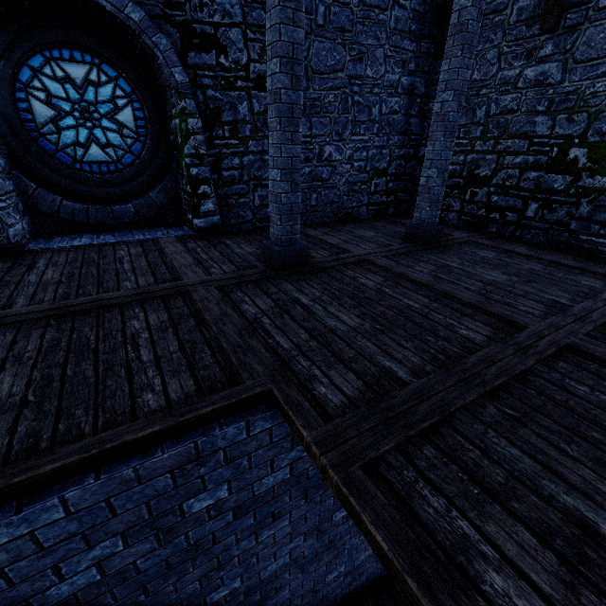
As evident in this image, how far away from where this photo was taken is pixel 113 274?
4.42 m

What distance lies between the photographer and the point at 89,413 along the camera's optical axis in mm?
2117

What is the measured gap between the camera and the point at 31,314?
10.7 ft

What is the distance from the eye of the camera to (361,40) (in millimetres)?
6754

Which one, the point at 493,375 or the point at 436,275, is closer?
the point at 493,375

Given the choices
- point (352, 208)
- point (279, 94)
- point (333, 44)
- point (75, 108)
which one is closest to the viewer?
point (279, 94)

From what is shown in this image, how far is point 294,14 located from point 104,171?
491 centimetres

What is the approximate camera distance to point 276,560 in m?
3.34

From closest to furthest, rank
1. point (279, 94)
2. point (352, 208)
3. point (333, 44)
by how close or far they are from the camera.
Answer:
point (279, 94) → point (333, 44) → point (352, 208)

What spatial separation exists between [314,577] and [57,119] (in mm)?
8642

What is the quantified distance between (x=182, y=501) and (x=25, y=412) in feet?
4.15

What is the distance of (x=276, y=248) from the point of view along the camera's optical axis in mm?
4539

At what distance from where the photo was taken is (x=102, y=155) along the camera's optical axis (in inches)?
242

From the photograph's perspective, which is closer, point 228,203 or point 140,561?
point 140,561

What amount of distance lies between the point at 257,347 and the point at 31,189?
593 cm

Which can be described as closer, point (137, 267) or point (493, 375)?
point (493, 375)

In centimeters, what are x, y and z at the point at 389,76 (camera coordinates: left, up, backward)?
(-213, 558, -745)

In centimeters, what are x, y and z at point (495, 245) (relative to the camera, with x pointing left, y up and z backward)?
(-402, 120, -632)

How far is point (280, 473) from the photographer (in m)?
2.74

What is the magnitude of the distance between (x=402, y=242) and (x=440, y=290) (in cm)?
252

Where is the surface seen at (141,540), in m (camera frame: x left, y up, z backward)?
(1.16, -1.71, -2.19)

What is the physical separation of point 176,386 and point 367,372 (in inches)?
61.4

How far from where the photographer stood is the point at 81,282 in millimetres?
4117
